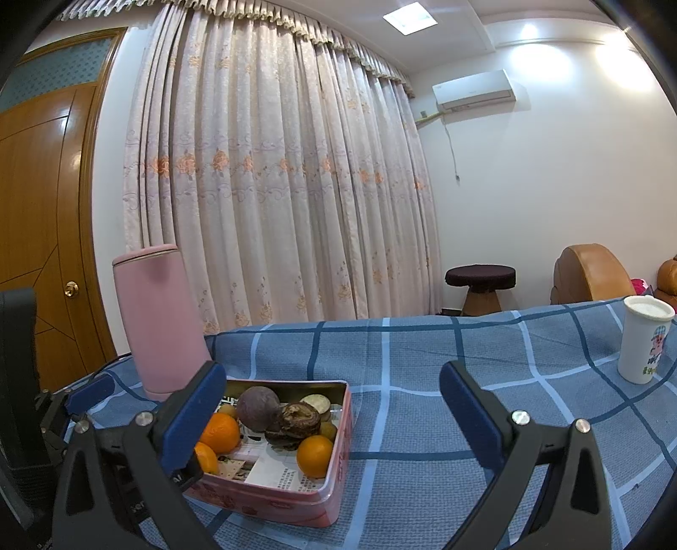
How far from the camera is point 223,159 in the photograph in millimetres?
961

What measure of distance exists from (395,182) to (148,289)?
2044 mm

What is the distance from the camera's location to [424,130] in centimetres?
220.7

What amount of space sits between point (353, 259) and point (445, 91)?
78.29 inches

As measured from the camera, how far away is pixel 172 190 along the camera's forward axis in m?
0.861

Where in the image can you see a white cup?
(645, 343)

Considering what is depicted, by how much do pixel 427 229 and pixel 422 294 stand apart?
2.010 feet

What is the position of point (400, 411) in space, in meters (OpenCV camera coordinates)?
(0.077, 0.135, 0.257)

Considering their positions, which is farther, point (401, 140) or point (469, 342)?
point (401, 140)

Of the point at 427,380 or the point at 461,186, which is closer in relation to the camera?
the point at 427,380

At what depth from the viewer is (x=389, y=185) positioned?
191.4cm

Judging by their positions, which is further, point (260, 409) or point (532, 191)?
point (532, 191)

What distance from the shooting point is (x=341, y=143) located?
56.60 inches

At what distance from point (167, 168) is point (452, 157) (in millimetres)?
2421

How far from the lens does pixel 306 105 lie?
1274mm

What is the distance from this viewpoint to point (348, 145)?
1512mm

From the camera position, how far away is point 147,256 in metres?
0.295

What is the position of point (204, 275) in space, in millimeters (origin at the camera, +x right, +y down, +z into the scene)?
(-510, -57, 961)
